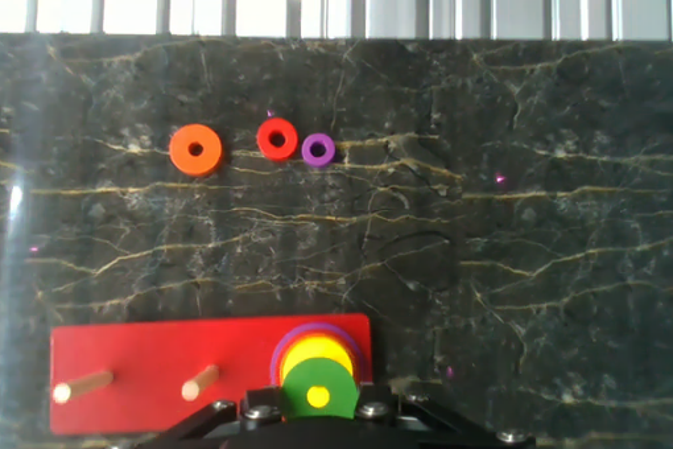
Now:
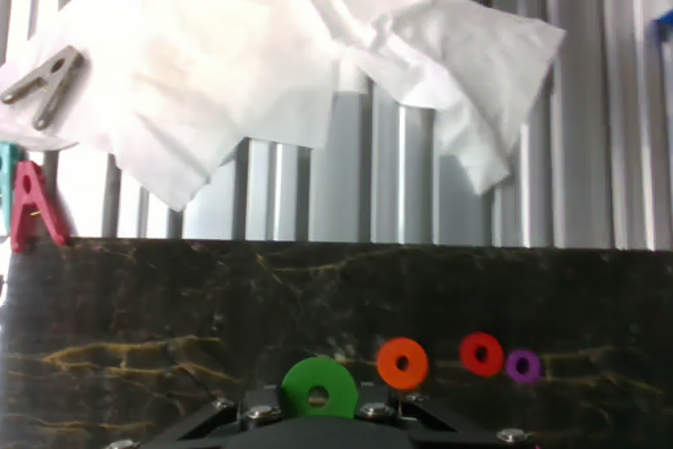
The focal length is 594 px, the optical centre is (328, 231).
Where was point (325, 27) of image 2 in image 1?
out of view
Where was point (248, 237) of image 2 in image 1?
[40, 29]
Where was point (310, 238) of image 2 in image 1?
[105, 28]
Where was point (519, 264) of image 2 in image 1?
[322, 55]
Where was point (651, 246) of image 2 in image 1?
[459, 35]
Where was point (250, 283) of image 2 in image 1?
[41, 74]
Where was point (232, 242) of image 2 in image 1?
[24, 34]
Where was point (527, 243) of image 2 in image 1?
[332, 34]
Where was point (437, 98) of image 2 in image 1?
out of view
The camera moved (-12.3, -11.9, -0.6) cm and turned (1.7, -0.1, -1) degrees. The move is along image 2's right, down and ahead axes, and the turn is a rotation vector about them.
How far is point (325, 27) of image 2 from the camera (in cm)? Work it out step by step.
In image 1: out of view, so can't triangulate
Depth ≈ 39.2 cm
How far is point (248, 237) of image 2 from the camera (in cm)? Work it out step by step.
In image 1: (40, 29)
Lens distortion: small
With the camera's turn undone = (40, 29) rotated by (-1.7, 0.1, 1) degrees = (47, 44)
Shift in x = 47 - 248 = -201 px
Pixels from centre = 47 - 328 = -281 px
Depth = (focal length · move right - pixels from centre · move ahead) / shift = (594 · (-12.3) - (-281) · (-0.6)) / (-201) = (-7306.2 - 168.6) / (-201) = -7474.8 / (-201) = 37.2 cm
